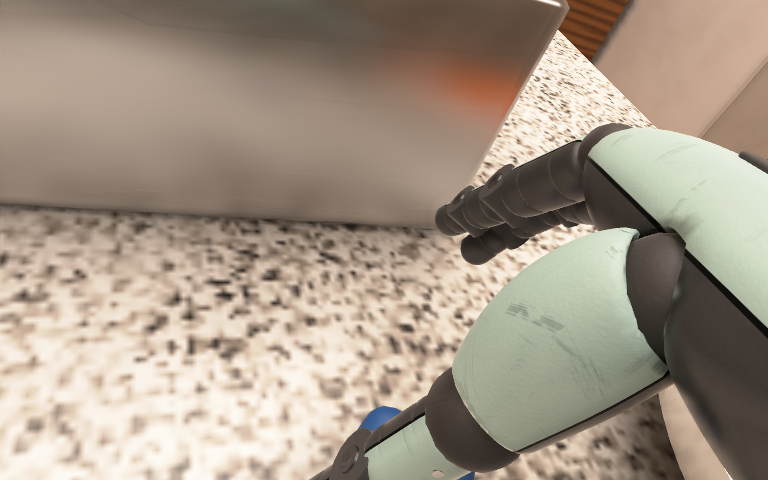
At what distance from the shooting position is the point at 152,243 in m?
0.225

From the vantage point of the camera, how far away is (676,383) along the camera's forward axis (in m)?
0.067

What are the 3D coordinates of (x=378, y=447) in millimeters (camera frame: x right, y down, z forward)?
(-1, 40, 102)

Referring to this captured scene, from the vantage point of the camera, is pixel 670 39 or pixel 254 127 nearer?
pixel 254 127

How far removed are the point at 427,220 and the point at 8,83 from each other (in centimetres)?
18.8

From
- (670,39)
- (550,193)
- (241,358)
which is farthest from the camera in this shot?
(670,39)

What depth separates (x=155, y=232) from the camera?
230 mm

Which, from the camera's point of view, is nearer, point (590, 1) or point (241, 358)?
point (241, 358)

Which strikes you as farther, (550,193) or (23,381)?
(23,381)

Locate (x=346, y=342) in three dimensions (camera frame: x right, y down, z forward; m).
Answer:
(-0.016, 0.043, 0.223)

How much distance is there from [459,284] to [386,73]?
113 millimetres

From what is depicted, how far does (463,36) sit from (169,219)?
148 millimetres

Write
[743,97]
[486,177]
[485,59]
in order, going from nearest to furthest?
[485,59], [486,177], [743,97]

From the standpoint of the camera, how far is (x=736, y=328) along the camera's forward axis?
0.189 feet

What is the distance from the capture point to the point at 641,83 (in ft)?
8.851

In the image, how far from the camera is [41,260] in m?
0.202

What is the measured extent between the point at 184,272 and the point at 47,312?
5.0 cm

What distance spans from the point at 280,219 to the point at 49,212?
0.095 metres

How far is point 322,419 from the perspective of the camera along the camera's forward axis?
0.639 feet

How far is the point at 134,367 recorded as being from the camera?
185 mm

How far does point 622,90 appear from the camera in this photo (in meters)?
2.803

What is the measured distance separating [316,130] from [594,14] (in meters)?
2.944

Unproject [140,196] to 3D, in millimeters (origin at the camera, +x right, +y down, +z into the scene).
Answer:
(-103, -18, 226)
